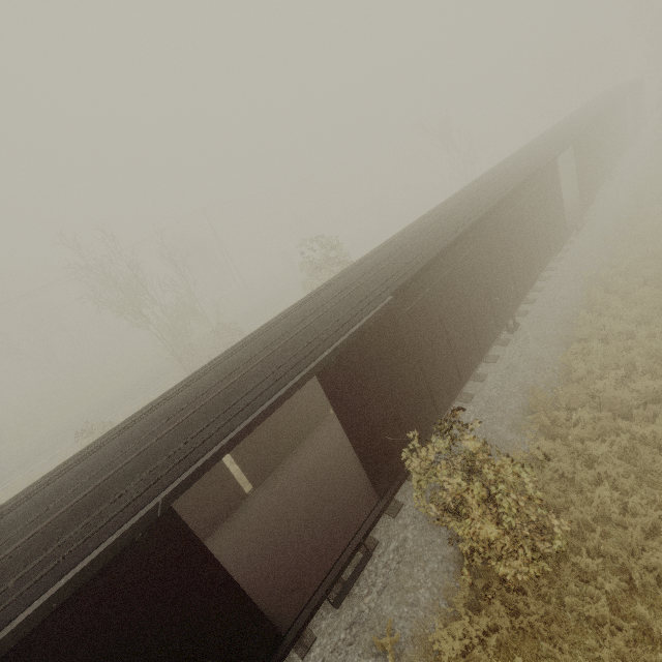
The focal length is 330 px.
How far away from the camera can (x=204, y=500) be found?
7883 mm

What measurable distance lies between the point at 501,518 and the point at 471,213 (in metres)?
8.20

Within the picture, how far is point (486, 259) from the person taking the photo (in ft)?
32.5

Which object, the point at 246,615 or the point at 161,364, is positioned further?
the point at 161,364

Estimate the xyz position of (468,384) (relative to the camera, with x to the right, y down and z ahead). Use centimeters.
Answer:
(449, 174, 1084)

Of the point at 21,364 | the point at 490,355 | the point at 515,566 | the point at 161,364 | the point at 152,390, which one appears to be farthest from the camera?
the point at 21,364

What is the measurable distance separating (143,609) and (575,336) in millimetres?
13254

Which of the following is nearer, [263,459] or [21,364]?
[263,459]

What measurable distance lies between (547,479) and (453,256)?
5.64 meters

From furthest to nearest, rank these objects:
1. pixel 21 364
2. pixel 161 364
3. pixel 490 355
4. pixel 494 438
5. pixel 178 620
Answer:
pixel 21 364 > pixel 161 364 > pixel 490 355 > pixel 494 438 > pixel 178 620

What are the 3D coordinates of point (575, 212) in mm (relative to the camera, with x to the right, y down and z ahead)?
(12518, -6060, 16938)

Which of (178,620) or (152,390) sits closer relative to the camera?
(178,620)

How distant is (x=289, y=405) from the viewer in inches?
369

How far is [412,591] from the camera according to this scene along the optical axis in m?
6.50

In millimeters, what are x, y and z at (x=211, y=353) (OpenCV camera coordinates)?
(-8330, 1551, 23078)

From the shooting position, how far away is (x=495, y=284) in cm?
1034

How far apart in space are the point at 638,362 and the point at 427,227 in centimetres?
697

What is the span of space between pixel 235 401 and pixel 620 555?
24.7 ft

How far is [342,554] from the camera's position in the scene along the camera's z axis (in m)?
6.21

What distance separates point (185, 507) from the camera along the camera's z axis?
7.61 meters

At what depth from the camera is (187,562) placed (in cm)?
436
